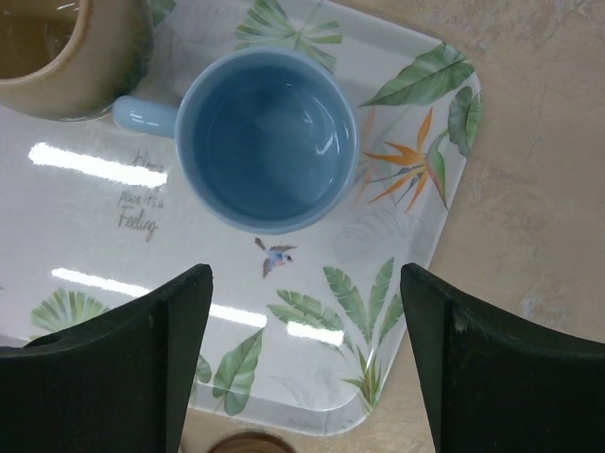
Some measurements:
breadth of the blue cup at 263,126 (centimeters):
8.9
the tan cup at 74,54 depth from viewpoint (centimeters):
16.8
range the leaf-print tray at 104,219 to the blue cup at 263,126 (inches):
5.3
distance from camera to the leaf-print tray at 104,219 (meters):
0.268
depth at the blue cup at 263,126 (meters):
0.256
